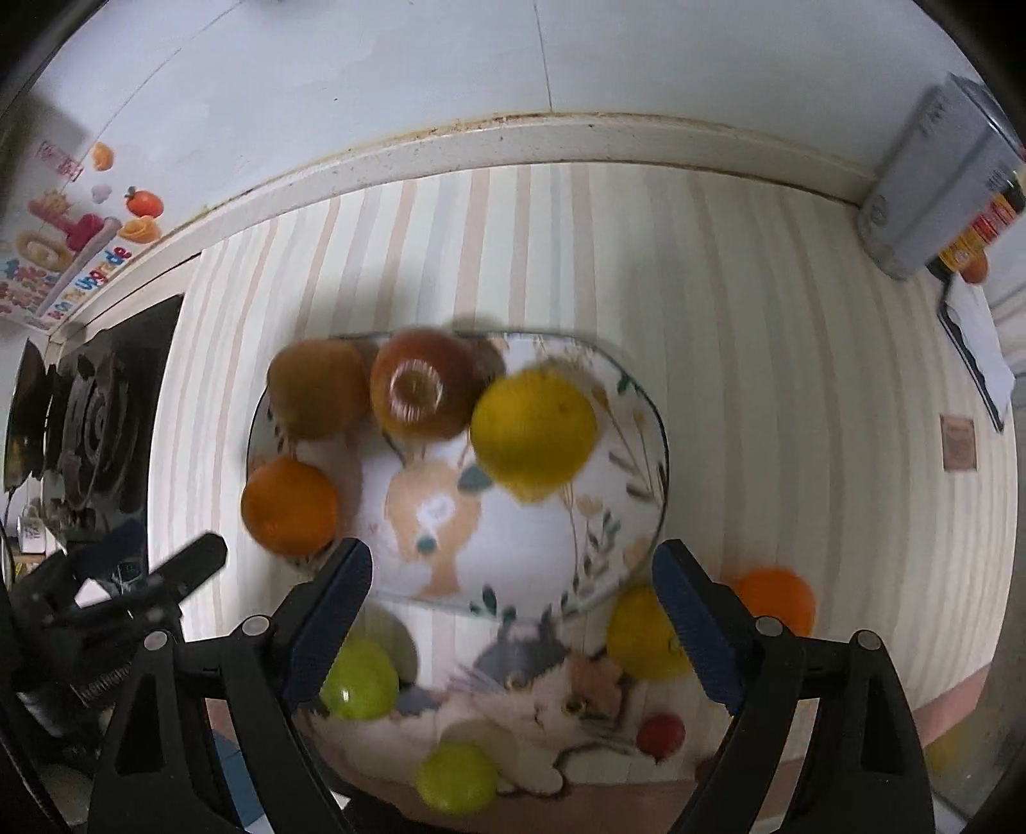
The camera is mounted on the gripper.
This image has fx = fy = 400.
If this image were projected onto a thin screen and watched from behind the screen, would the orange @ <290, 502> appear to the right or left of the lemon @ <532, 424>?
Options: left | right
right

Drawing a vertical line through the lemon, how many of the brown fruit @ <319, 378> and the lemon lie strictly to its right in the picture: none or one?
Options: one | none
none

Drag the brown fruit @ <319, 378> horizontally toward the nearest side edge of the frame. Which of its sides is at the back, right or left?
Options: left | right
right

